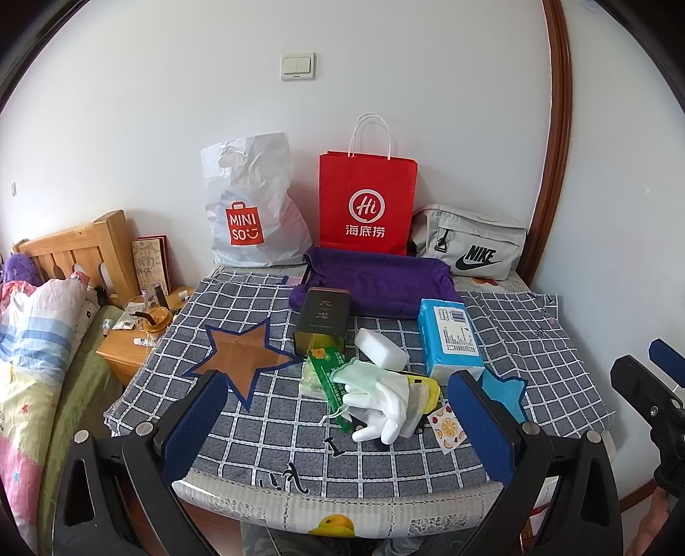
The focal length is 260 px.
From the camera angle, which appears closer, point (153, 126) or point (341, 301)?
point (341, 301)

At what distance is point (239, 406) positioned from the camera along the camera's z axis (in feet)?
1.096

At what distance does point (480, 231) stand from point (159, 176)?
38.27 inches

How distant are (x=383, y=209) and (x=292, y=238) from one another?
22.5cm

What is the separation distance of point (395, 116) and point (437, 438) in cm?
71.5

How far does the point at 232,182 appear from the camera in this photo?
48.2 cm

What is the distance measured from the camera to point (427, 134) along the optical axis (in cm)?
58.6

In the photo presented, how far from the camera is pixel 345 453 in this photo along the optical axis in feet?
0.962

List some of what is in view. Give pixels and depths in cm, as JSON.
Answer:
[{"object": "white Miniso plastic bag", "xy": [253, 205], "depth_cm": 51.1}, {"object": "white glove", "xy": [381, 402], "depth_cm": 30.3}, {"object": "grey Nike pouch", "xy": [471, 242], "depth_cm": 61.3}, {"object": "blue tissue pack", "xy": [452, 338], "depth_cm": 39.0}, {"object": "green packet", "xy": [326, 368], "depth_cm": 35.6}, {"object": "red paper bag", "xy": [368, 201], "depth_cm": 58.8}]

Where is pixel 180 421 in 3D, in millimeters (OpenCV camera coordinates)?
(-52, 41, 68)

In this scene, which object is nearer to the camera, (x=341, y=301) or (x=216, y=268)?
(x=341, y=301)

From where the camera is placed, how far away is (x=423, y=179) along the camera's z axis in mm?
663

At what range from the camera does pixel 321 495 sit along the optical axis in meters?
0.240

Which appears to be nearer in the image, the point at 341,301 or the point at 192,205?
the point at 341,301

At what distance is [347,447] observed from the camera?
0.985ft

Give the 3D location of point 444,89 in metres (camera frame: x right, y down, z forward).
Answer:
(0.288, -0.565, 0.503)

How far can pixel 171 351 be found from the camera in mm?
388

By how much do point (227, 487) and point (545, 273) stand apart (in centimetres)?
100.3
